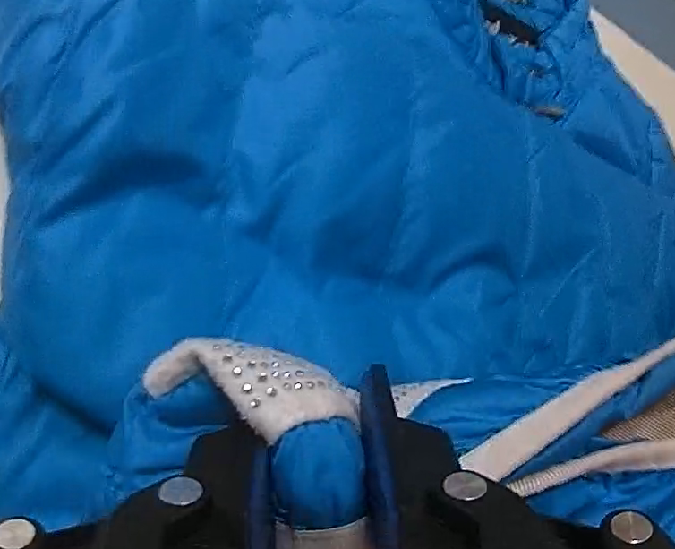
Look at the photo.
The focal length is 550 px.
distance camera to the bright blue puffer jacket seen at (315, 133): 17.2 cm
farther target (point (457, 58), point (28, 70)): point (457, 58)
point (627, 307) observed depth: 25.7 cm
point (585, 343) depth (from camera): 23.1 cm
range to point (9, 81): 12.4 cm
